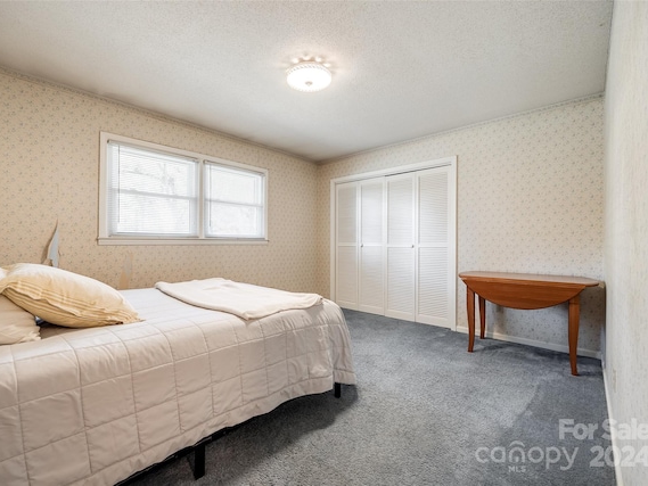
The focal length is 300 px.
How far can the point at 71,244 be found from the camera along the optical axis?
8.68 feet

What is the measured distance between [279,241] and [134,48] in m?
2.84

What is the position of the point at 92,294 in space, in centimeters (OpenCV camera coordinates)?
(-111, 25, 141)

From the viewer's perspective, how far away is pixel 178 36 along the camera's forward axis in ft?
6.58

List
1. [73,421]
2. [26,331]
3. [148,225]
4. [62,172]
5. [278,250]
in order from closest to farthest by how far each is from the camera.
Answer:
[73,421] → [26,331] → [62,172] → [148,225] → [278,250]

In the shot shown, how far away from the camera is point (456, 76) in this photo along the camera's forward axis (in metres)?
2.54

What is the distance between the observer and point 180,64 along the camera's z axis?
2314mm

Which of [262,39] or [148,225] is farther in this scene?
[148,225]

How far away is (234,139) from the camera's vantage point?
12.9 ft

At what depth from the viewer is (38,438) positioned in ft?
3.08

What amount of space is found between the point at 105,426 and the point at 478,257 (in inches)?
141

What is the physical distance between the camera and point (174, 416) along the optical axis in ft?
4.08

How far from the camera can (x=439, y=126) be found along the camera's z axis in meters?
3.63

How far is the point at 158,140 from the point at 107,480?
10.2ft

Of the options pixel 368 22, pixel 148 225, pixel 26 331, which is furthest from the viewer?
pixel 148 225

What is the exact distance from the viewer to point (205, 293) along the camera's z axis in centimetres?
229

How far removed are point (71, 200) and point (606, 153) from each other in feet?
14.8

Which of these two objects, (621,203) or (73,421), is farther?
(621,203)

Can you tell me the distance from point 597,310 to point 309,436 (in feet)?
9.51

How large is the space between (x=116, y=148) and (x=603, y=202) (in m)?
4.61

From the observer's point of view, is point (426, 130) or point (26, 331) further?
point (426, 130)

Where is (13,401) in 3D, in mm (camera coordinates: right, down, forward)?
(-982, 499, 912)

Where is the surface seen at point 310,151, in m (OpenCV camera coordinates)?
(-0.22, -1.39, 4.58)
